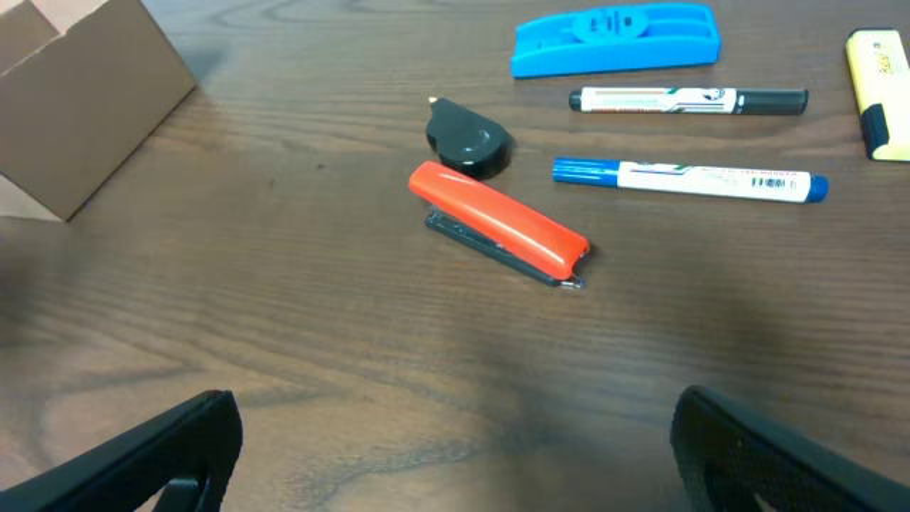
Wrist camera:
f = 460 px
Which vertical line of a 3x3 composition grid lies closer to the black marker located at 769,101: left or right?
Right.
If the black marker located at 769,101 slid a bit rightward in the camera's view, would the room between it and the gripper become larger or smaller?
Larger.
